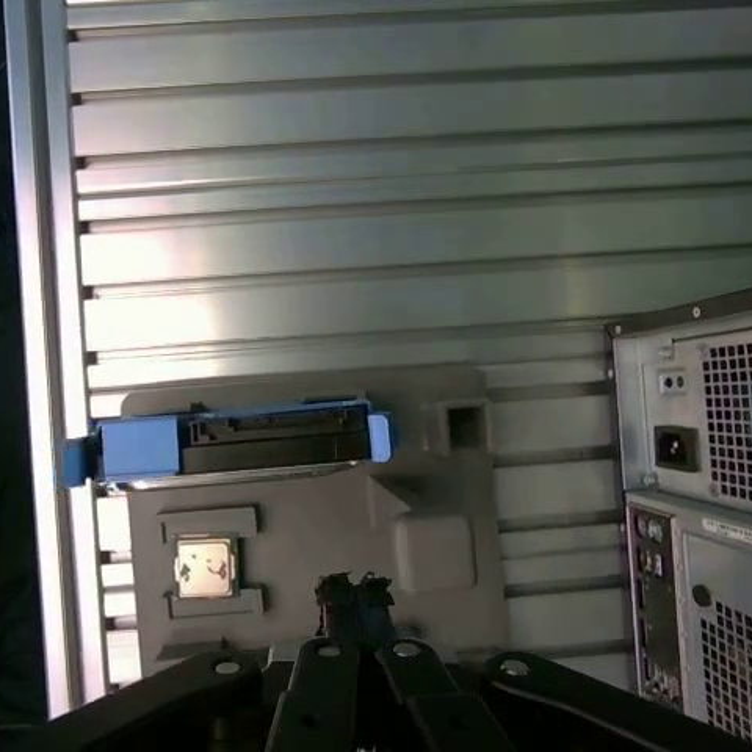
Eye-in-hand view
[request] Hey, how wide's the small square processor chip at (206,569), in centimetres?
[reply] About 3.4 cm, judging by the image.
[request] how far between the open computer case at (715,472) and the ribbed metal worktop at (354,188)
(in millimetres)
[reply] Just about 251 mm.
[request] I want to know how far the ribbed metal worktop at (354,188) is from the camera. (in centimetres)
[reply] 37.9 cm or so.
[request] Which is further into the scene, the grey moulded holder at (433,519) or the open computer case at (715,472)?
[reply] The open computer case is the farther one.
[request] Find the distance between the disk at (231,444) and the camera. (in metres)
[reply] 0.218 m from the camera.
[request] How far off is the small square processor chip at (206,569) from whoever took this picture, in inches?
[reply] Estimated at 13.8 in.
